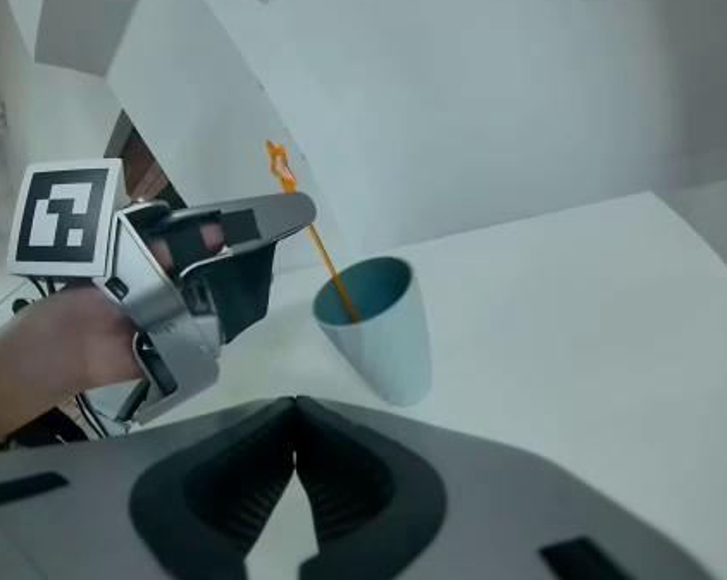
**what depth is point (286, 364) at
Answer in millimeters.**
Point (286, 364) sits about 338 mm away.

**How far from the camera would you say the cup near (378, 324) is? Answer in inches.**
That's 6.5 in.

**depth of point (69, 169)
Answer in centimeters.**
7.1 cm, roughly.

